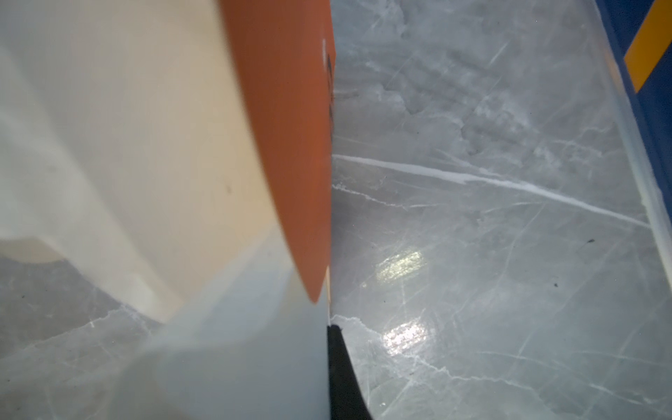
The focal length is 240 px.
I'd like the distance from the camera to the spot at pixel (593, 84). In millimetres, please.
133 mm
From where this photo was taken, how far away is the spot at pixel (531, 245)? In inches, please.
5.5 in
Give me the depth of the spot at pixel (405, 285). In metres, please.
0.143 m
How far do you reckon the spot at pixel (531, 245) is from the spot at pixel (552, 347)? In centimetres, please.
6.2 cm
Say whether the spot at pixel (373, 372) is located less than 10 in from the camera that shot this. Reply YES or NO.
YES
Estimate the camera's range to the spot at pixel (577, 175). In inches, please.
5.4 in
